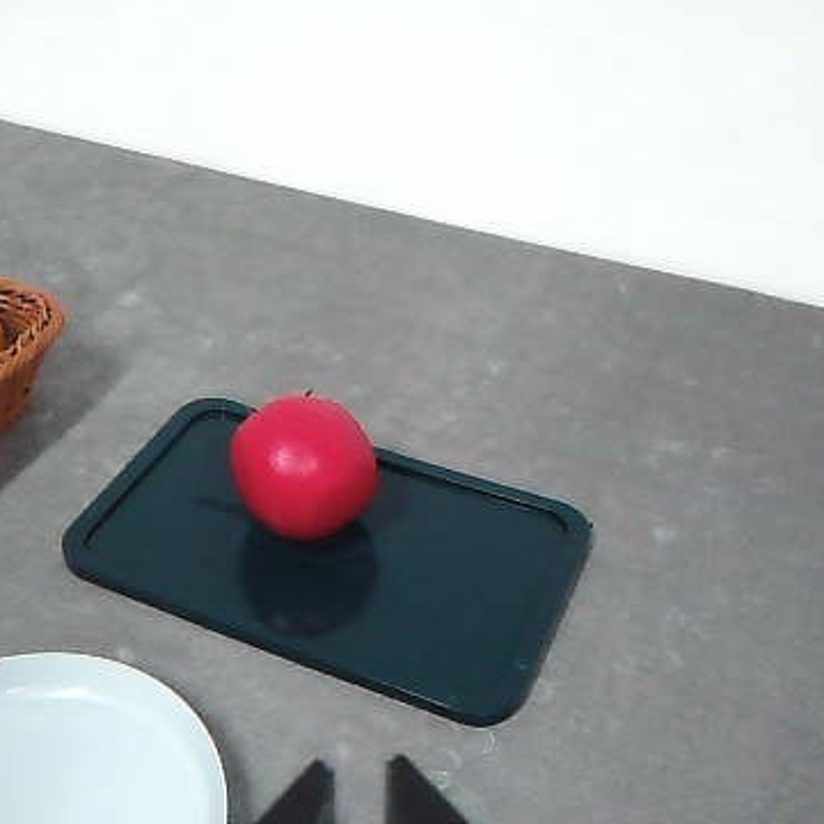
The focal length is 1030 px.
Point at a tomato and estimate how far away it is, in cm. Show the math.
Location: (303, 463)
Edge pixels: (271, 401), (335, 530)
Size in pixels = √((335 - 271)² + (530 - 401)²) = 144 px
Actual size ≈ 7.6 cm
Depth = focal length · actual size / size in pixels = 1030 · 7.6 / 144 = 54.4 cm
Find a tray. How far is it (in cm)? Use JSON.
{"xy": [431, 605], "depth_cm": 54.4}
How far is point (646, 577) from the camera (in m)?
0.567
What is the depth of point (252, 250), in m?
0.794
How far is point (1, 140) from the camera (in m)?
0.915
